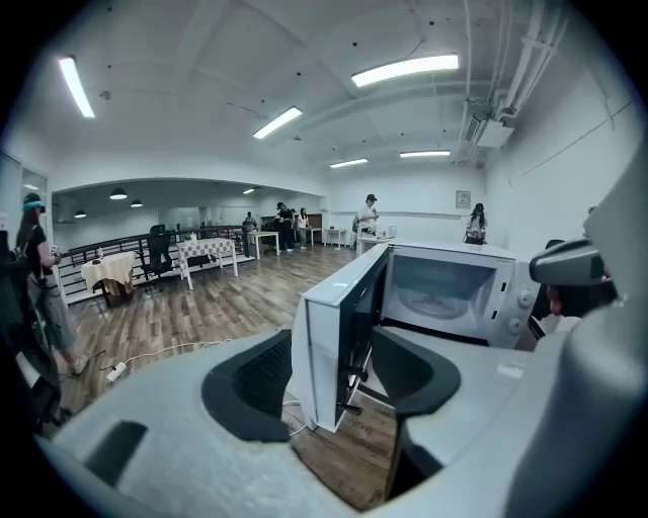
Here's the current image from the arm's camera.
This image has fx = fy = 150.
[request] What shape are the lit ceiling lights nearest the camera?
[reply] Long, thin rectangles
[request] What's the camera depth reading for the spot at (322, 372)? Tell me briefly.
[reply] Close to 0.4 feet.
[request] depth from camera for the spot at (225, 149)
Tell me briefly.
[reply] Estimated at 9.1 feet.
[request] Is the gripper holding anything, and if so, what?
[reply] No, the gripper doesn't appear to be holding anything.
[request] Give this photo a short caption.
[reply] Open microwave in a large room with people
